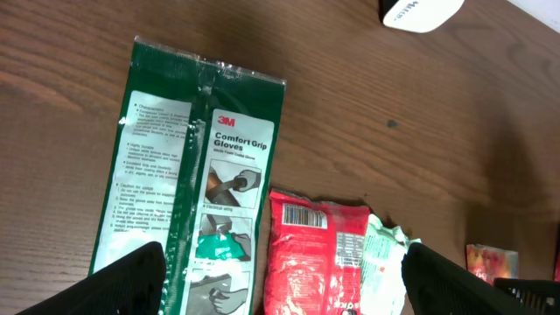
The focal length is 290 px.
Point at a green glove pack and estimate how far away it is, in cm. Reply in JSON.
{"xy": [201, 112], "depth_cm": 25.4}
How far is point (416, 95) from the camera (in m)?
0.373
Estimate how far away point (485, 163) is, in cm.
41.1
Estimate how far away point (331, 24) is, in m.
0.333
